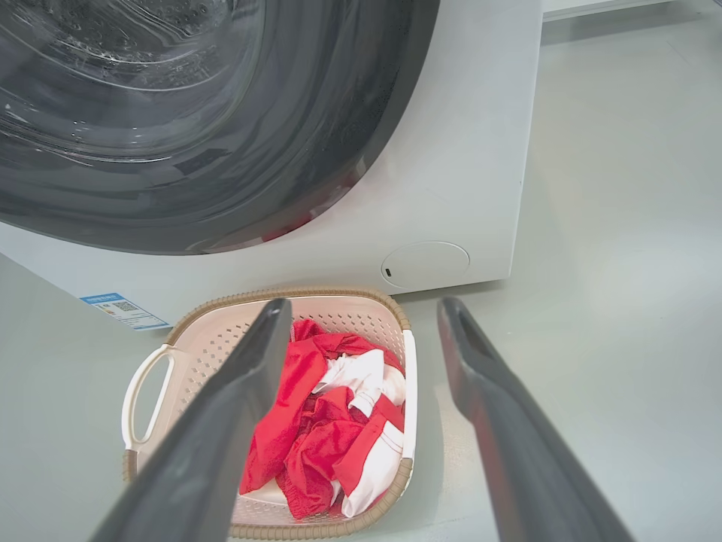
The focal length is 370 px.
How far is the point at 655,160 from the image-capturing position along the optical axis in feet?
1.868

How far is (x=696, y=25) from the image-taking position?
2.436ft

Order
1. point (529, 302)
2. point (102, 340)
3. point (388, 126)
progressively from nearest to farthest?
point (388, 126) < point (529, 302) < point (102, 340)

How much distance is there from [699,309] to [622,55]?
60.2cm

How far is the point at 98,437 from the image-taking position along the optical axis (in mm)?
552

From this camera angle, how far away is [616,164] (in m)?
0.587

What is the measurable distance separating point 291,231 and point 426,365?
9.96 inches

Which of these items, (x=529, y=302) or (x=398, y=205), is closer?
(x=398, y=205)

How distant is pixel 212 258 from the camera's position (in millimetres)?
439

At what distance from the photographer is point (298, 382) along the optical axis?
1.352ft

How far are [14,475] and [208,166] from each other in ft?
2.045

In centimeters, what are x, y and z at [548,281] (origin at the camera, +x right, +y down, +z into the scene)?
(26.0, 1.4, 49.8)

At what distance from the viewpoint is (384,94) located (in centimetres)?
26.2

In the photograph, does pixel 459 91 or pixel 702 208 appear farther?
pixel 702 208

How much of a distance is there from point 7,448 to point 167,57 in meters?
0.688

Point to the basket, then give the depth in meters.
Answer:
(207, 346), 0.464 meters

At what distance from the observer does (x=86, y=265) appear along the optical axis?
1.477 ft

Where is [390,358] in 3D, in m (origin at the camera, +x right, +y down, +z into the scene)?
(0.035, 0.101, 0.419)
